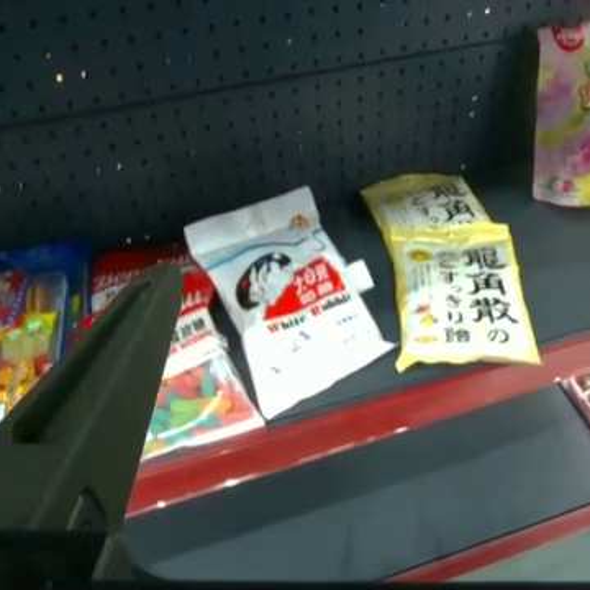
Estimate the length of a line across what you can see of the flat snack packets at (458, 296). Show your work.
True size ≈ 12.4 cm
Opposite edges: (398, 300), (520, 292)
Size in the image = √((520 − 398)² + (300 − 292)²) = 122 px
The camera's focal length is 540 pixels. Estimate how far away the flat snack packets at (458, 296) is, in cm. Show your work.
Distance from the camera = focal length × true size / size in the image = 540 × 12.4 / 122 = 54.9 cm
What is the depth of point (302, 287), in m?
0.525
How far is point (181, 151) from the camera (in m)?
0.576
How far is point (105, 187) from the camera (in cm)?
57.6
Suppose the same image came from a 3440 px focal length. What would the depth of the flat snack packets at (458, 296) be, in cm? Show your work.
Distance from the camera = focal length × true size / size in the image = 3440 × 12.4 / 122 = 349.6 cm
